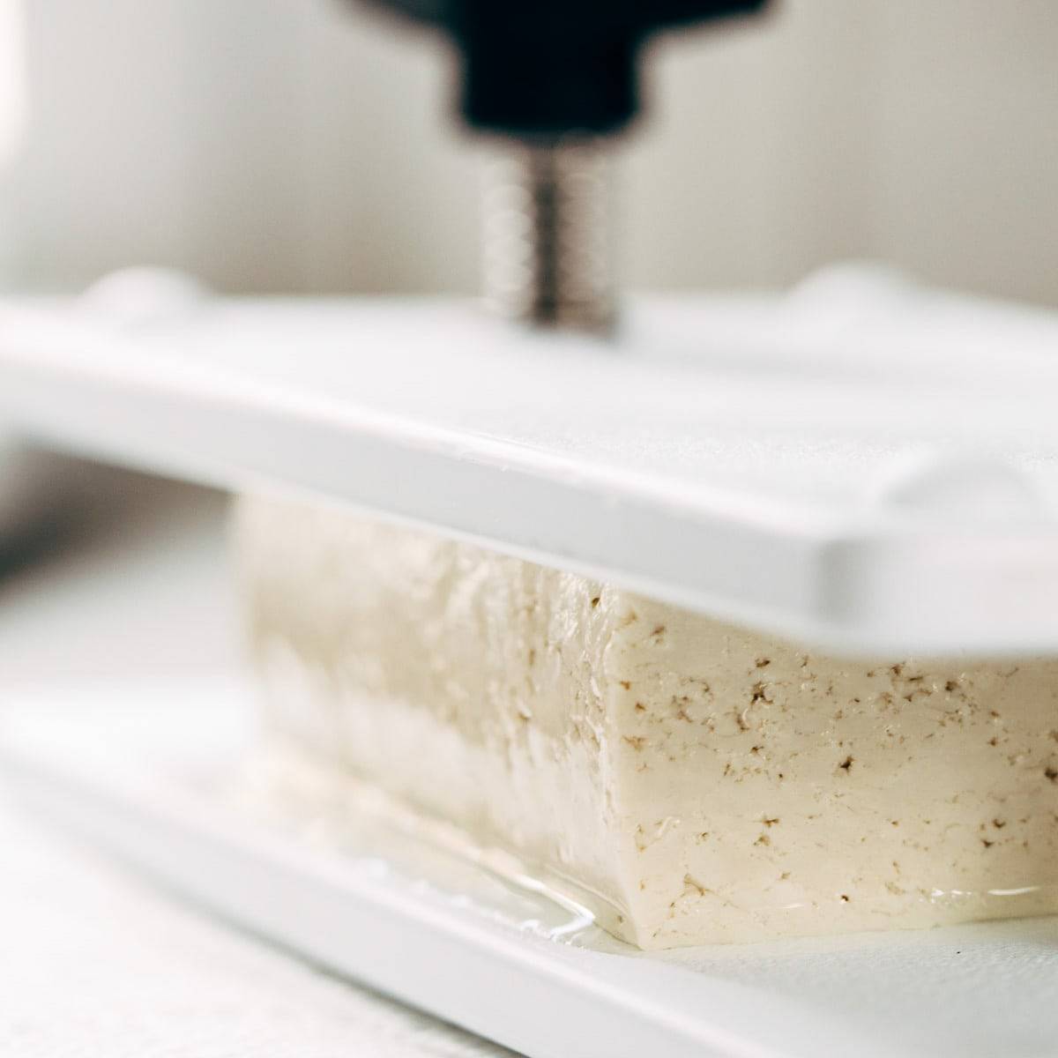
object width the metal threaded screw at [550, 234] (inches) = 0.4
